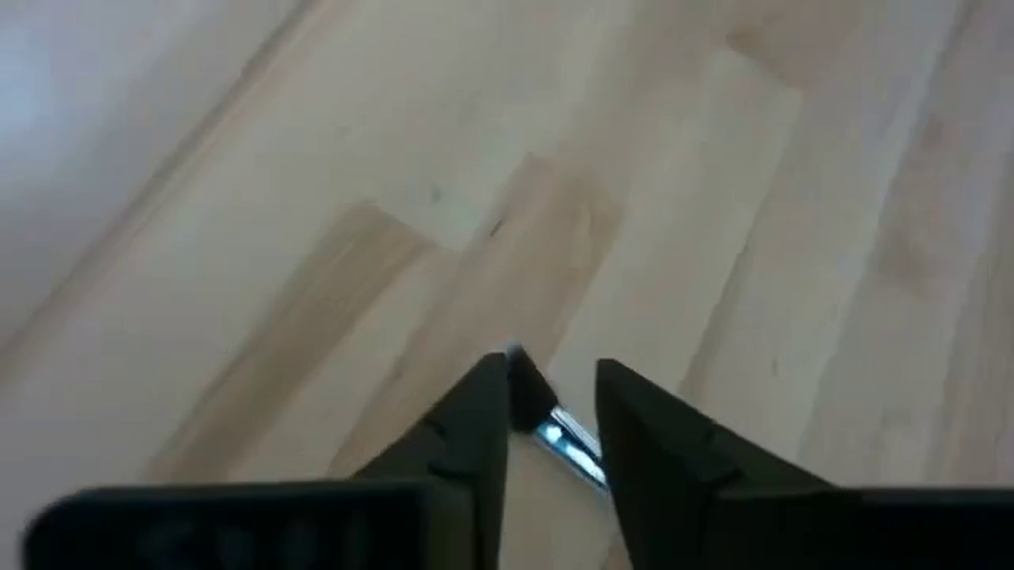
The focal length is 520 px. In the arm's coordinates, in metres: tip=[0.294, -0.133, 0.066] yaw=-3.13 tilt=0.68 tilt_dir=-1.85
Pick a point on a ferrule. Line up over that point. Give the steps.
Ferrule: at (566, 444)
Where the gripper would land: (500, 402)
Gap right in the picture ≈ 0.020 m
Gap up in the picture ≈ -0.013 m
Picture right, in the arm's axes = (cos(yaw), sin(yaw)) = (cos(-3.13), sin(-3.13)) = (-1.000, -0.012)
Picture up, in the arm's axes = (-sin(yaw), cos(yaw)) = (0.012, -1.000)
Move = gap right · picture right + gap up · picture up = 0.020 · (-1.000, -0.012) + (-0.013) · (0.012, -1.000) = (-0.020, 0.013) m
New position = tip + move = (0.294, -0.133) + (-0.020, 0.013) = (0.274, -0.120) m
Length of the move = √((-0.020)² + 0.013²) = 0.024 m
Lined up before the move (within 0.02 m)? 0.024 ≥ 0.02, so no
